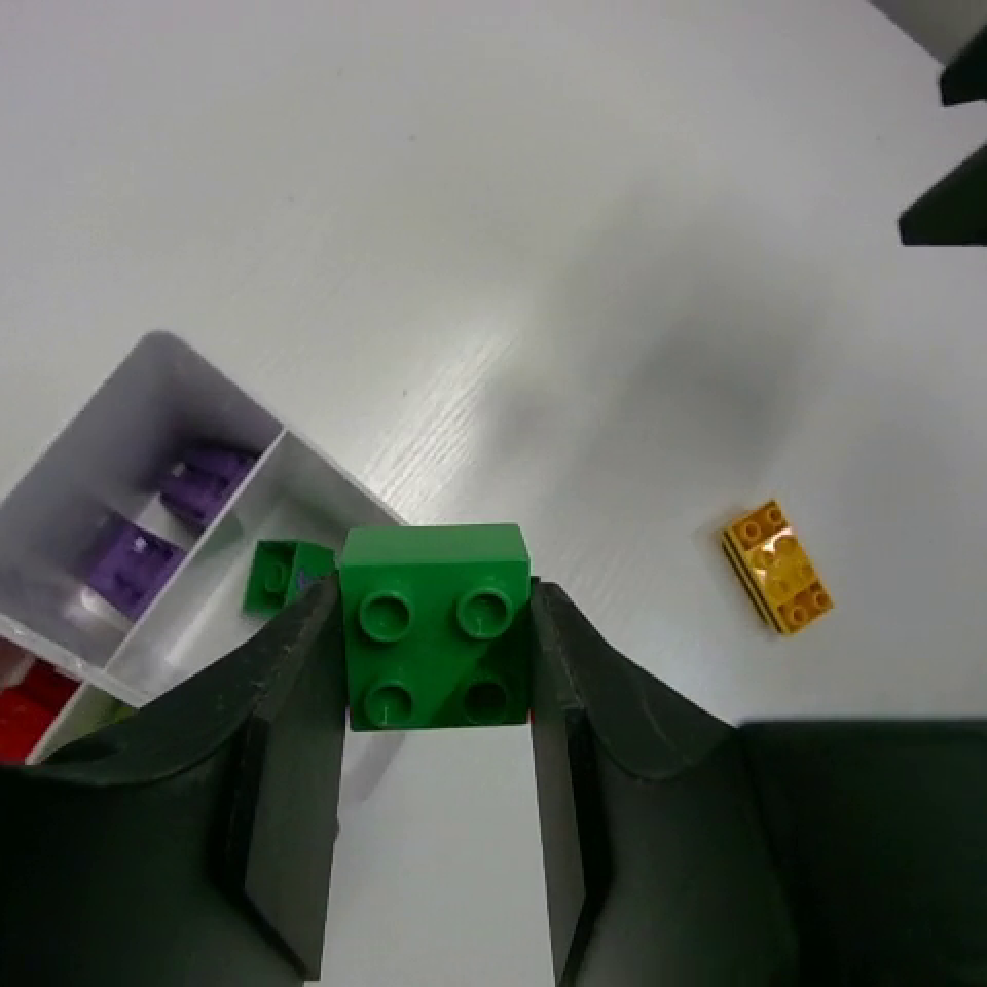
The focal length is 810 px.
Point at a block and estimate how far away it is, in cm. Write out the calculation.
Position in the image: (136, 564)
Opposite edges: (113, 605), (150, 534)
Size in the image = sqrt((150 - 113)**2 + (605 - 534)**2) = 80 px
Actual size ~ 3.2 cm
Distance from the camera = focal length * actual size / size in the image = 810 * 3.2 / 80 = 32.4 cm
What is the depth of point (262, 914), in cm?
7.9
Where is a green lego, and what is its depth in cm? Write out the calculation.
Position in the image: (434, 597)
Opposite edges: (433, 528), (438, 727)
Size in the image = sqrt((438 - 433)**2 + (727 - 528)**2) = 199 px
Actual size ~ 3.5 cm
Distance from the camera = focal length * actual size / size in the image = 810 * 3.5 / 199 = 14.2 cm
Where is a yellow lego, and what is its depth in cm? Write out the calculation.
Position in the image: (782, 580)
Opposite edges: (744, 517), (807, 625)
Size in the image = sqrt((807 - 744)**2 + (625 - 517)**2) = 125 px
Actual size ~ 6.3 cm
Distance from the camera = focal length * actual size / size in the image = 810 * 6.3 / 125 = 40.8 cm
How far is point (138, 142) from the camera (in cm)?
38.4
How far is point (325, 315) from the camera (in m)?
0.39
